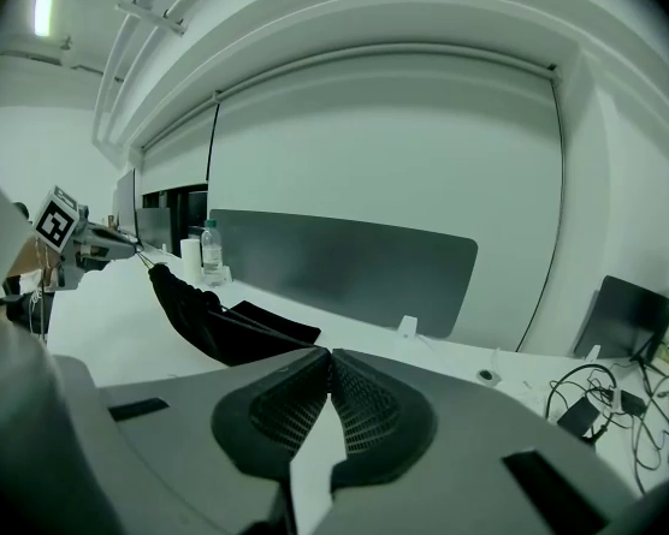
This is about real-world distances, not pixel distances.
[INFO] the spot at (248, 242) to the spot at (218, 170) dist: 74.2 cm
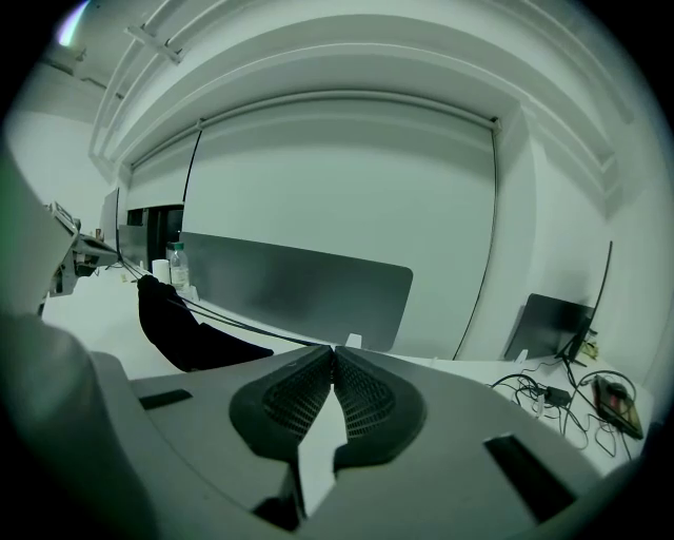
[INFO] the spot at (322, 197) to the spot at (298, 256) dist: 35.0 cm
